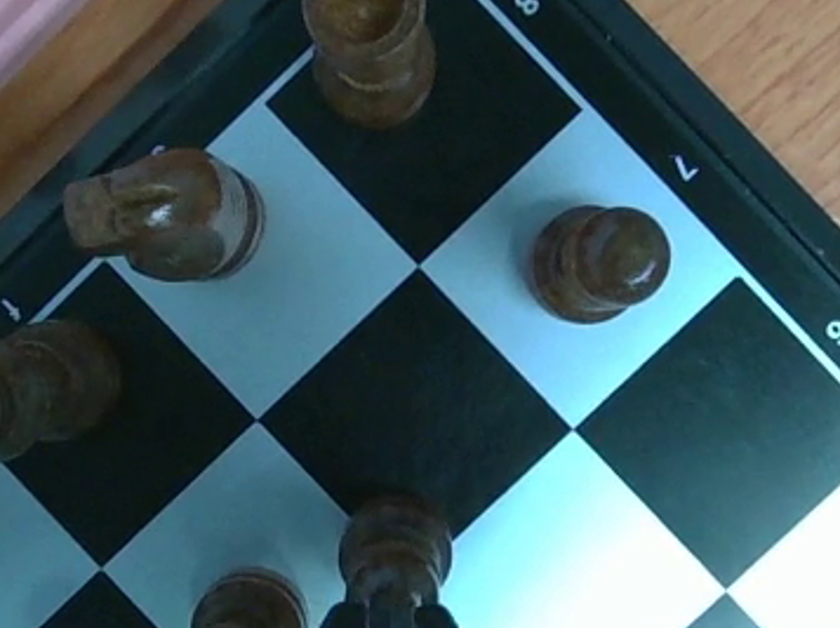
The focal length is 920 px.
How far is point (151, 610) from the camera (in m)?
0.132
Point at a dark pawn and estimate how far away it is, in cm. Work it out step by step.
Position in the image: (396, 544)
Opposite edges: (340, 550), (450, 550)
Apparent size = 450 − 340 = 110 px
Real size ≈ 1.5 cm
Distance from the camera = focal length × real size ÷ apparent size = 920 × 1.5 ÷ 110 = 12.5 cm
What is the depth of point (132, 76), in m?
0.147
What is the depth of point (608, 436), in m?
0.129
